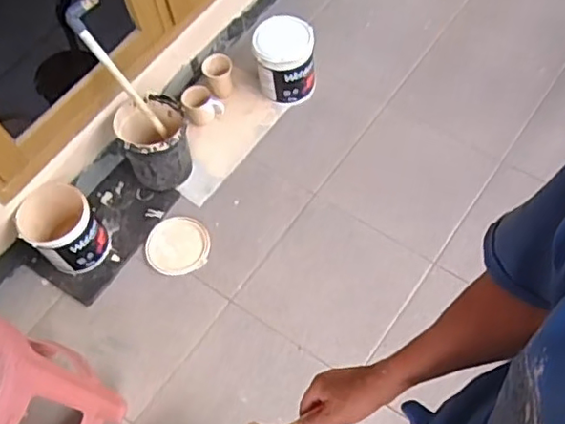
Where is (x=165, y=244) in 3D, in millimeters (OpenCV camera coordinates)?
(-325, 96, 1662)

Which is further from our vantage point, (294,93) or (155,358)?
(294,93)

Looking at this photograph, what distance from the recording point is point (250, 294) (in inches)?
61.89

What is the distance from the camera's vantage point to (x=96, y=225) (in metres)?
1.60

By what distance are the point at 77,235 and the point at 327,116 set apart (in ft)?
2.63

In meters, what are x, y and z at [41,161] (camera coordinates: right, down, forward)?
(-0.609, -0.122, 1.544)

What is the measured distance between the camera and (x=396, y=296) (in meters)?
1.54

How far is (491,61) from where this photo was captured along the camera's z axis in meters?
1.91

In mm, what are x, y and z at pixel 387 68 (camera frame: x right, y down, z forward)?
(346, -462, 1962)

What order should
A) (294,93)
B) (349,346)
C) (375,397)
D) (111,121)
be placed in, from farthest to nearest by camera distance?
(294,93), (111,121), (349,346), (375,397)

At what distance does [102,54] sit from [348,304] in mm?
878

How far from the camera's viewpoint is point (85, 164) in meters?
1.63

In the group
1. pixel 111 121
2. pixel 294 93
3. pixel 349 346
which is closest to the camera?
pixel 349 346

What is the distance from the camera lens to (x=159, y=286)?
5.268 feet

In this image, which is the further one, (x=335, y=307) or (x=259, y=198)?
(x=259, y=198)

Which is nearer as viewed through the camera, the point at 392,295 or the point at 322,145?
the point at 392,295

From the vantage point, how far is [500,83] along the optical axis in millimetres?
1902

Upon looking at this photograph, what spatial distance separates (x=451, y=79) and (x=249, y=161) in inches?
27.29

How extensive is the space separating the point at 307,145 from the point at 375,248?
1.294ft

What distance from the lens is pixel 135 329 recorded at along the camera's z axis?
1546mm

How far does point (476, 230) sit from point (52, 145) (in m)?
1.11

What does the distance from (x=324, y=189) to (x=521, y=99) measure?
74.5cm

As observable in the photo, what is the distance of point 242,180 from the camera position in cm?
175.0
